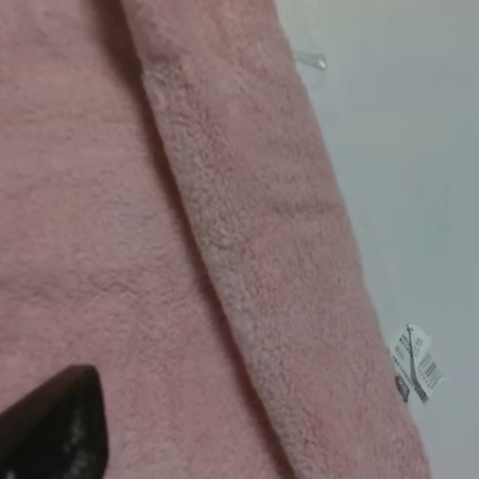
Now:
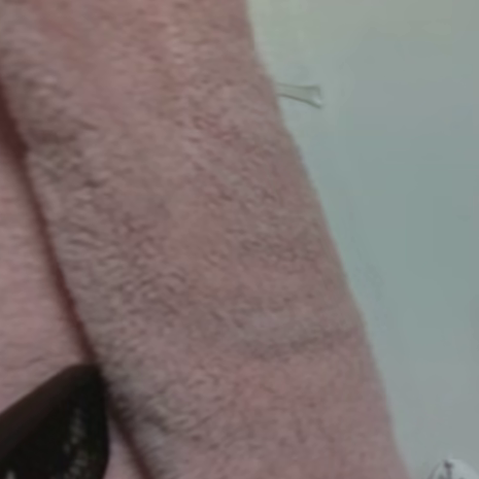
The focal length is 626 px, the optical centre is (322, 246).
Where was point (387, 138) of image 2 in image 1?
[373, 95]
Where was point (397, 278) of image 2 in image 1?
[376, 194]
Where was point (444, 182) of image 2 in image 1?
[415, 130]
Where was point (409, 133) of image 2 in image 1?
[389, 92]
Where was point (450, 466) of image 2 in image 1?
[411, 329]
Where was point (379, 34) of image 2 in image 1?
[370, 20]
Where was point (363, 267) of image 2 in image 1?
[351, 184]
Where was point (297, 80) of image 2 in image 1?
[309, 50]
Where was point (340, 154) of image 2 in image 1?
[338, 103]
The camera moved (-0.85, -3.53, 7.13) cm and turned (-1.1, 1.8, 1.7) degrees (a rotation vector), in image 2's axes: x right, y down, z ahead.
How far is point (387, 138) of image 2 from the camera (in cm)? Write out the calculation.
Same point in image 1: (373, 95)
Lens distortion: small
Corrected for the turn = (373, 95) rotated by (1.1, -1.8, -1.7) degrees = (349, 81)
Shift in y = 81 - 138 = -57 px
Pixels from centre = 81 - 246 = -165 px
Depth = (focal length * move down - pixels from centre * move ahead) / shift = (626 * (-3.53) - (-165) * 7.13) / (-57) = (-2209.78 - (-1176.45)) / (-57) = -1033.33 / (-57) = 18.1 cm
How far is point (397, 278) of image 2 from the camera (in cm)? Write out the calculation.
Same point in image 1: (376, 194)
Lens distortion: small
Corrected for the turn = (376, 194) rotated by (1.1, -1.8, -1.7) degrees = (355, 181)
Shift in y = 181 - 278 = -97 px
Pixels from centre = 181 - 246 = -65 px
Depth = (focal length * move down - pixels from centre * move ahead) / shift = (626 * (-3.53) - (-65) * 7.13) / (-97) = (-2209.78 - (-463.45)) / (-97) = -1746.33 / (-97) = 18.0 cm
